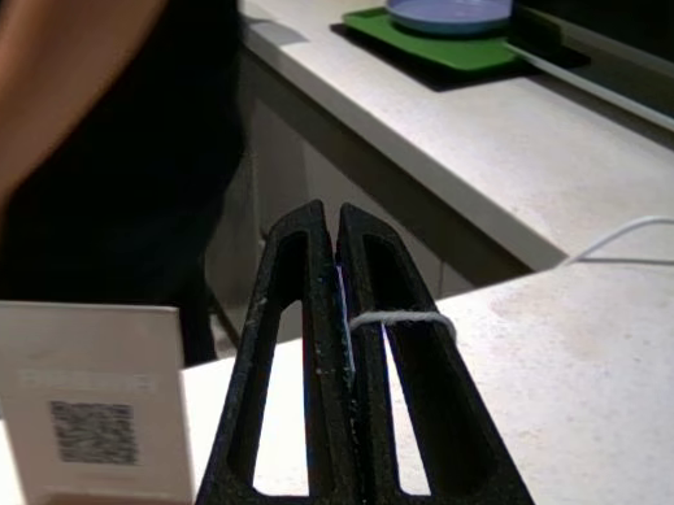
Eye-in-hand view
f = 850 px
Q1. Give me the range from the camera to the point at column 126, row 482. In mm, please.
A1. 450mm.

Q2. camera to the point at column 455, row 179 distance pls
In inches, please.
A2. 34.8in.

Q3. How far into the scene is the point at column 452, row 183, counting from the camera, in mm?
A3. 891mm.

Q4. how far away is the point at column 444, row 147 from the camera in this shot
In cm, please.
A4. 93.2cm.

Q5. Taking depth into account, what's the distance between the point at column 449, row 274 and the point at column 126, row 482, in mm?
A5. 583mm.

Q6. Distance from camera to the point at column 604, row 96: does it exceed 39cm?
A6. Yes.

